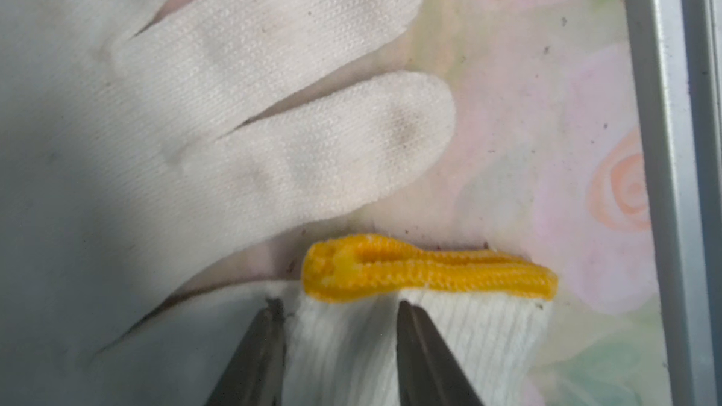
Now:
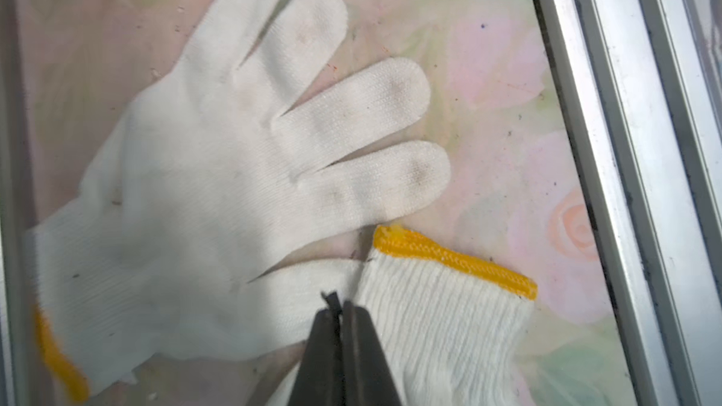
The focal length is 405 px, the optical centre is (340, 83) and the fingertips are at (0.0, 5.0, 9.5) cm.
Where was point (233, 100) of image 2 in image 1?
[19, 7]
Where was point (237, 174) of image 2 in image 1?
[50, 159]
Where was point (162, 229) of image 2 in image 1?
out of view
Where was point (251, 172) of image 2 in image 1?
[81, 152]
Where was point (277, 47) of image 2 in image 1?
out of view
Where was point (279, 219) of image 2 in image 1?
[152, 231]
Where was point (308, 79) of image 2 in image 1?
out of view
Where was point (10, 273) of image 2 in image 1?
out of view
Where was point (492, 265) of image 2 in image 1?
[501, 265]
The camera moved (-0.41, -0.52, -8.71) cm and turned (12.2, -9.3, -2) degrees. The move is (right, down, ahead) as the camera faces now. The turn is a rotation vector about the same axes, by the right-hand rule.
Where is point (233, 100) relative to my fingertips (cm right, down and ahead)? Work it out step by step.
In image 1: (19, 7)
Lens distortion: small
Without the rotation = (19, 7) rotated by (-12.2, 9.3, 2) degrees = (120, 89)
Parallax in x = 120 − 233 = -113 px
Pixels from centre = 120 − 340 = -220 px
Depth = (focal length × move right − pixels from centre × move ahead) ÷ parallax = (405 × (-0.41) − (-220) × (-8.71)) ÷ (-113) = (-166.05 − 1916.2) ÷ (-113) = -2082.25 ÷ (-113) = 18.4 cm
Right of the camera = (x − centre x) × depth ÷ focal length = (233 − 340) × 18.4 ÷ 405 = -4.9 cm
Down from the camera = (y − centre y) × depth ÷ focal length = (100 − 83) × 18.4 ÷ 405 = 0.8 cm
From the fingertips = (right, down, depth) − fingertips = (-4.9, 0.8, 18.4) − (0.0, 5.0, 9.5) = (-4.9, -4.2, 8.9) cm
Between the fingers? no
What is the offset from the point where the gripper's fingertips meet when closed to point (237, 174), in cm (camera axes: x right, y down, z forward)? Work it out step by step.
In image 1: (50, 159)
Lens distortion: small
Without the rotation = (50, 159) rotated by (-12.2, 9.3, 2) degrees = (123, 232)
Parallax in x = 123 − 237 = -114 px
Pixels from centre = 123 − 340 = -217 px
Depth = (focal length × move right − pixels from centre × move ahead) ÷ parallax = (405 × (-0.41) − (-217) × (-8.71)) ÷ (-114) = (-166.05 − 1890.07) ÷ (-114) = -2056.12 ÷ (-114) = 18.0 cm
Right of the camera ≈ -4.6 cm
Down from the camera ≈ 3.8 cm
From the fingertips = (right, down, depth) − fingertips = (-4.6, 3.8, 18.0) − (0.0, 5.0, 9.5) = (-4.6, -1.2, 8.5) cm
Between the fingers? no
